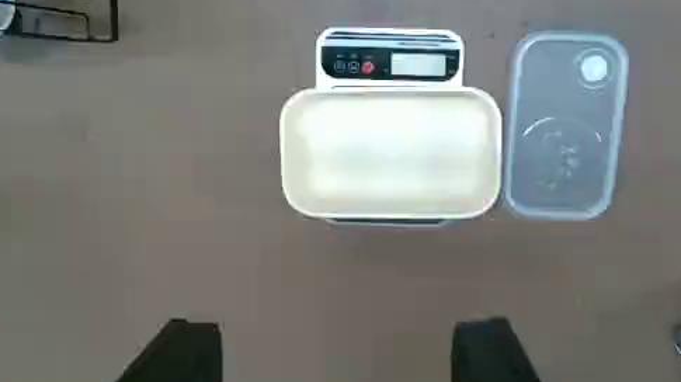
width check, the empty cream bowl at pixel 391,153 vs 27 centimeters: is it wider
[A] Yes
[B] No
[B] No
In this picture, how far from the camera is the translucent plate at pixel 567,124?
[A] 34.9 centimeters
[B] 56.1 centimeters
[B] 56.1 centimeters
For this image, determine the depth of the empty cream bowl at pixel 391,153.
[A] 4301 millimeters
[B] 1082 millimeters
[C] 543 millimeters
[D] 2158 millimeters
[C] 543 millimeters
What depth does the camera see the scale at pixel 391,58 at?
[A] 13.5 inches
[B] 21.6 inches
[B] 21.6 inches
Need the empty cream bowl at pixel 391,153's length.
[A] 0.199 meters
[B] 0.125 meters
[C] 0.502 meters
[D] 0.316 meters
[A] 0.199 meters
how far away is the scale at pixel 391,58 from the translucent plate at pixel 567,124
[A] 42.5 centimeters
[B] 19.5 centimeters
[B] 19.5 centimeters
